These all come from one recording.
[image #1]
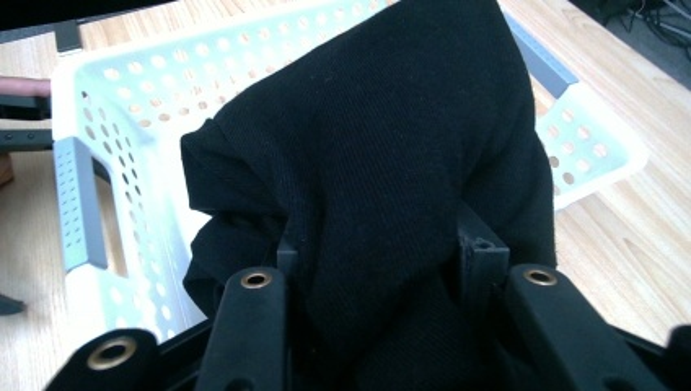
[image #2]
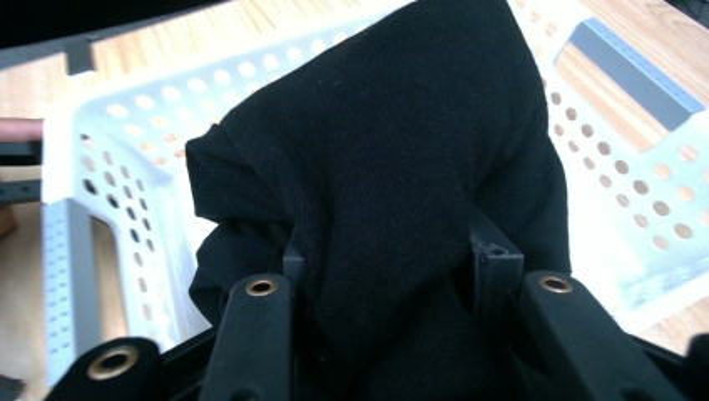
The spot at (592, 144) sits 22.5 centimetres from the camera.
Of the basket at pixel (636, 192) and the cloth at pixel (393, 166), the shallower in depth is the cloth.
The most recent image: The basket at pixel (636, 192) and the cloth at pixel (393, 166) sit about 20.8 centimetres from each other.
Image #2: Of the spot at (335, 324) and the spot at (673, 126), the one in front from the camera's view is the spot at (335, 324).
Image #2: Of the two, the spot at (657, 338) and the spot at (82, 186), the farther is the spot at (657, 338).
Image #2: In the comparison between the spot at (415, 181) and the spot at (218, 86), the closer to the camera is the spot at (415, 181).
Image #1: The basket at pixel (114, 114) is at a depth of 25.1 centimetres.
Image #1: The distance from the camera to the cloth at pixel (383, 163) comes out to 7.2 centimetres.
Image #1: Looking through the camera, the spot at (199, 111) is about 28.7 centimetres away.
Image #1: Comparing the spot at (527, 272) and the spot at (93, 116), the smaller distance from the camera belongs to the spot at (527, 272).
